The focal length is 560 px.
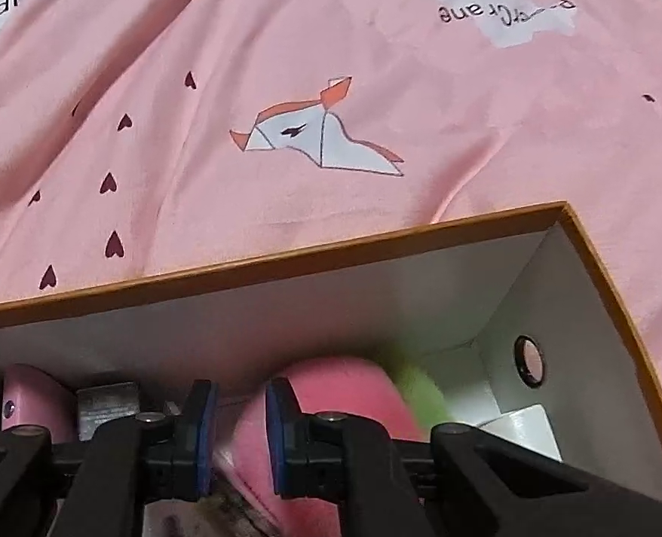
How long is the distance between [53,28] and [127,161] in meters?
0.140

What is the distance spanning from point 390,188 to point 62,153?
19.9cm

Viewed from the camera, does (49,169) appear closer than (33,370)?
No

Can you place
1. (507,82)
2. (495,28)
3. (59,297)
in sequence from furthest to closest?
(495,28)
(507,82)
(59,297)

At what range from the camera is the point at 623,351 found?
0.165 metres

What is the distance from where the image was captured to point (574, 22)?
49.8 centimetres

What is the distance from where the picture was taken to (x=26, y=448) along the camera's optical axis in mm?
81

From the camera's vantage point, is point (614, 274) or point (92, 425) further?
point (614, 274)

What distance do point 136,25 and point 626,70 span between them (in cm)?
43.0

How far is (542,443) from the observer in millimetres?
195

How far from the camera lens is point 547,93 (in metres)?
0.420

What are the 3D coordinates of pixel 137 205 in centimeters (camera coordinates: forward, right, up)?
(29.5, -10.6, 3.5)

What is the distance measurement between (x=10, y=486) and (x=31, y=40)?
0.368 meters

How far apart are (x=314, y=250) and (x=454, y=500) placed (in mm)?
94

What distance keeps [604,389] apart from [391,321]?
0.285 ft

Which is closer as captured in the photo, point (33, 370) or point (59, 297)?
point (59, 297)

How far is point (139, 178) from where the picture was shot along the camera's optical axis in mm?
305

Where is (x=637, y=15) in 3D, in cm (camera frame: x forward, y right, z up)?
(53.8, 37.0, 28.7)

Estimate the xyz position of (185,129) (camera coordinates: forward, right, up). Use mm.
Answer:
(343, -91, 89)

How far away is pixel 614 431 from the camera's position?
17.5cm

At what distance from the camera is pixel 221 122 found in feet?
1.141

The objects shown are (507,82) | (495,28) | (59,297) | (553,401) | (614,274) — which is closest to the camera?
(59,297)

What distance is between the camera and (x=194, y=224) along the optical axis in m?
0.292
